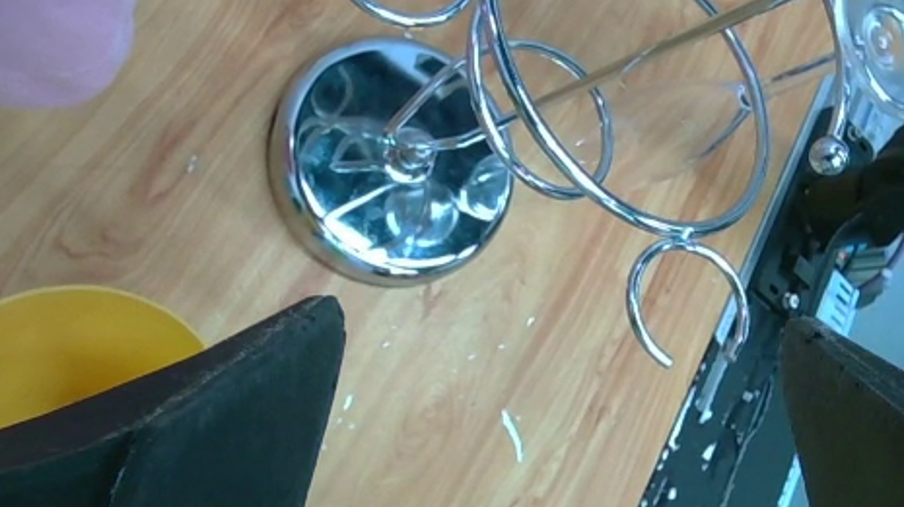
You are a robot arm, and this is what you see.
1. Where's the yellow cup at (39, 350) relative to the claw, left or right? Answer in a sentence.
Horizontally, the yellow cup at (39, 350) is offset from the gripper to the left.
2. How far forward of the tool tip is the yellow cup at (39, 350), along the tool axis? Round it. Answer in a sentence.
Measured along the approach axis, the fingertips are short of the yellow cup at (39, 350) by 4 centimetres.
